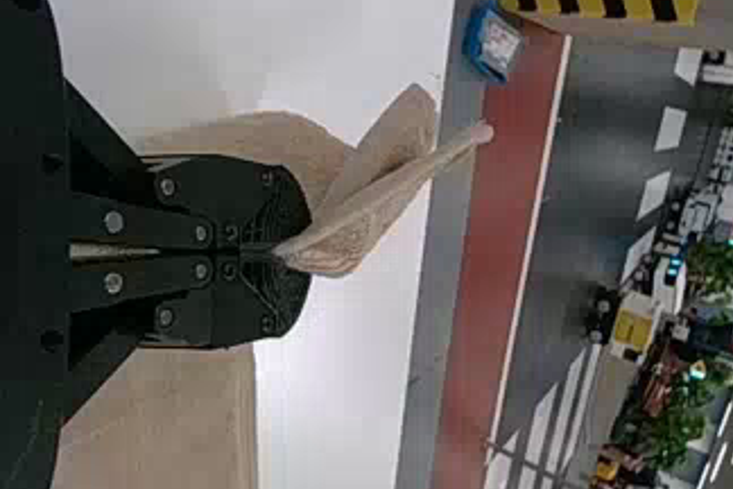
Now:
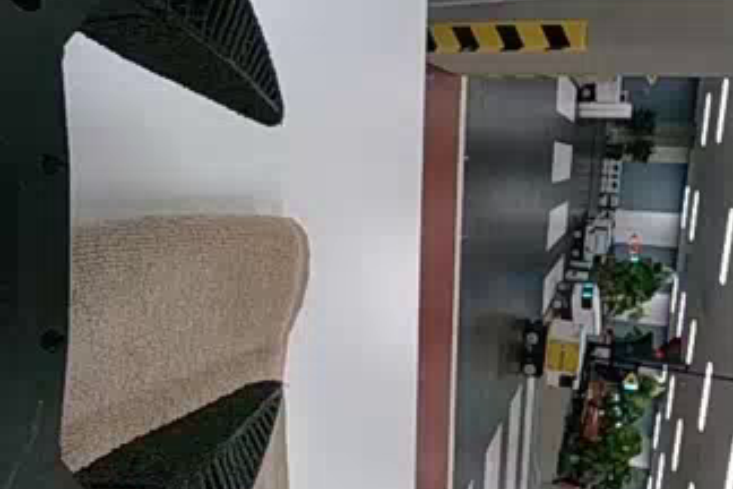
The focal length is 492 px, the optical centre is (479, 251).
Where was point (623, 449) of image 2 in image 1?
[682, 430]
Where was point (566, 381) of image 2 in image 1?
[631, 355]
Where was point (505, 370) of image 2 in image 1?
[570, 332]
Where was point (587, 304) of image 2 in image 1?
[670, 281]
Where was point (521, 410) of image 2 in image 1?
[581, 373]
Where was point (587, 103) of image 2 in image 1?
[713, 65]
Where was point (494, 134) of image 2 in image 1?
[595, 96]
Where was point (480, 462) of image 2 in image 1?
[529, 416]
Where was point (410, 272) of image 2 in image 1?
[405, 279]
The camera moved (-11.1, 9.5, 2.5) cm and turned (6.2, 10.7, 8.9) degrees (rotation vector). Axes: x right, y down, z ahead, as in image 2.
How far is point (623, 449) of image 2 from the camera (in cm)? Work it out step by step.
Match in image 1: (682, 430)
Lens distortion: small
Corrected for the turn = (682, 430) rotated by (-6.2, -10.7, -8.9) degrees = (616, 453)
Disparity in x = 616 - 623 = -7 px, too small to triangulate
Depth ≈ 1020.3 cm
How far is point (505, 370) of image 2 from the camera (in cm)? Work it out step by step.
Match in image 1: (570, 332)
Lens distortion: small
Corrected for the turn = (570, 332) rotated by (-6.2, -10.7, -8.9) degrees = (494, 378)
Disparity in x = 494 - 505 = -11 px
Pixels from centre = 494 - 479 = 15 px
Depth = (focal length × move right - pixels from centre × move ahead) / disparity = (492 × (-11.1) - 15 × 2.5) / (-11) = (-5461.2 - 37.5) / (-11) = -5498.7 / (-11) = 499.9 cm
